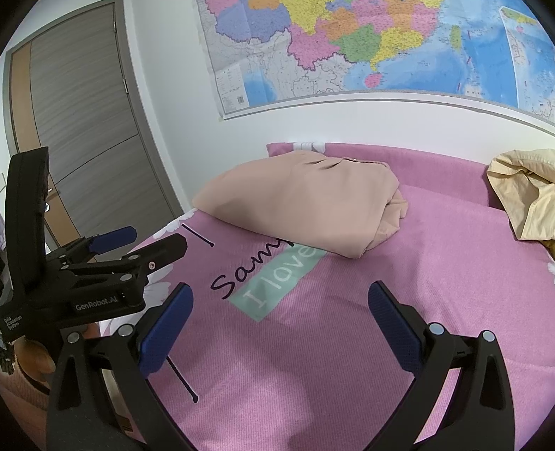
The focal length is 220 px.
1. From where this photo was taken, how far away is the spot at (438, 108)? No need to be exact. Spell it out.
twenty-three centimetres
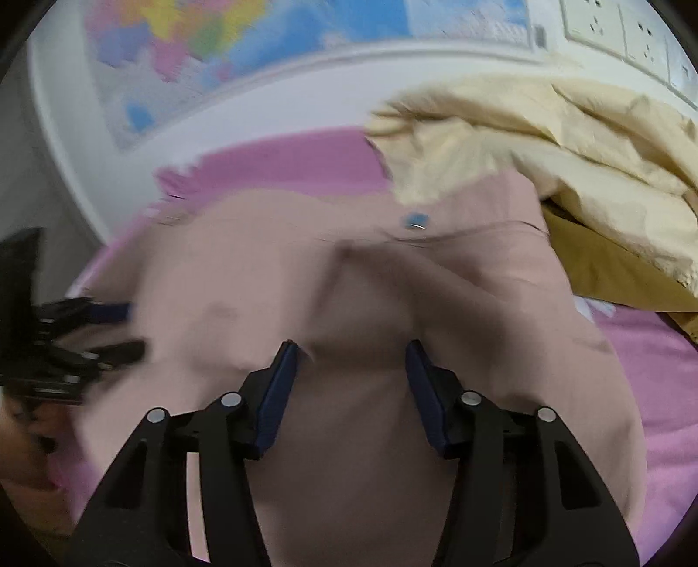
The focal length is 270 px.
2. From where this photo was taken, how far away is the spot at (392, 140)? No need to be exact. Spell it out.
twenty centimetres
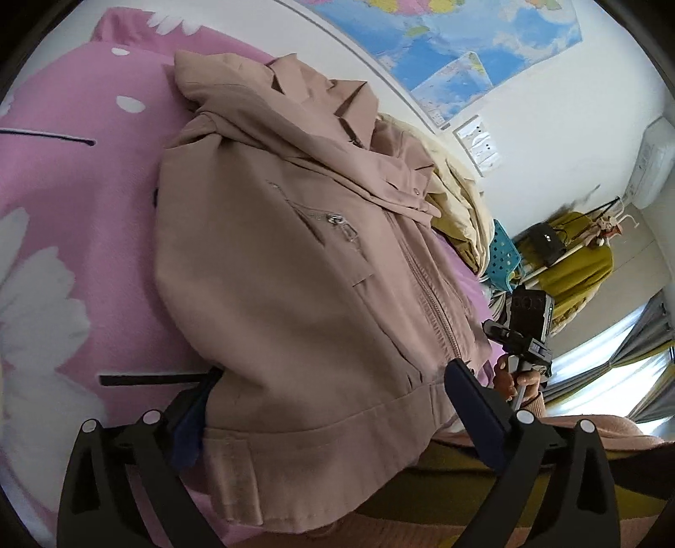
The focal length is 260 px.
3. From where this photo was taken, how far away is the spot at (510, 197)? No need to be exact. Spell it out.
seventy-four centimetres
